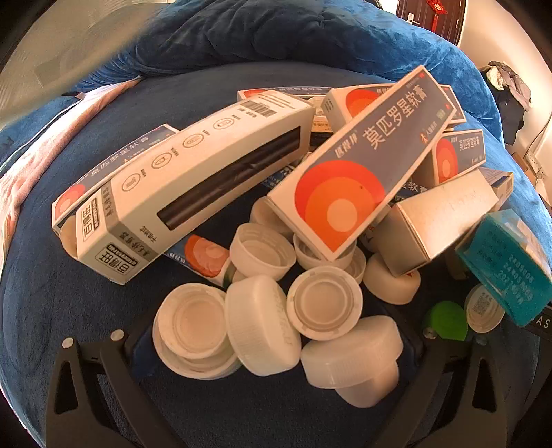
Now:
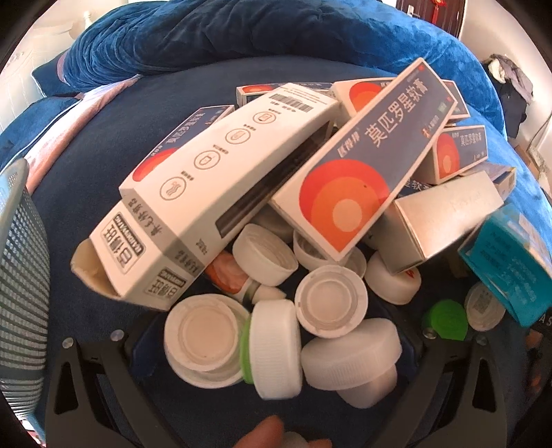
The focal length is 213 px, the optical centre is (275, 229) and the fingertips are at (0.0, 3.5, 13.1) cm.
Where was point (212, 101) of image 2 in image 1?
[213, 103]
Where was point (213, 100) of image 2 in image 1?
[214, 103]
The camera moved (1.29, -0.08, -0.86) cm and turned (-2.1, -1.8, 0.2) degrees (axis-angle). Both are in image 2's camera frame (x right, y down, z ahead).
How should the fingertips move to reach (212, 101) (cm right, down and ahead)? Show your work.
Match in image 1: (213, 103)
Lens distortion: too large to triangulate
Estimated depth ≈ 24.8 cm
Right of the camera ≈ -8.7 cm
Down from the camera ≈ -17.9 cm
From the fingertips = (right, down, depth) - fingertips = (-8.7, -17.9, 24.8) - (0.0, 3.5, 13.1) = (-8.7, -21.4, 11.7) cm
Between the fingers? no
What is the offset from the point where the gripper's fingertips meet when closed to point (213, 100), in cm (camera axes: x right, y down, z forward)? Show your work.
Match in image 1: (214, 103)
Lens distortion: too large to triangulate
Estimated depth ≈ 24.9 cm
Right of the camera ≈ -8.6 cm
Down from the camera ≈ -18.0 cm
From the fingertips = (right, down, depth) - fingertips = (-8.6, -18.0, 24.9) - (0.0, 3.5, 13.1) = (-8.6, -21.5, 11.8) cm
Between the fingers? no
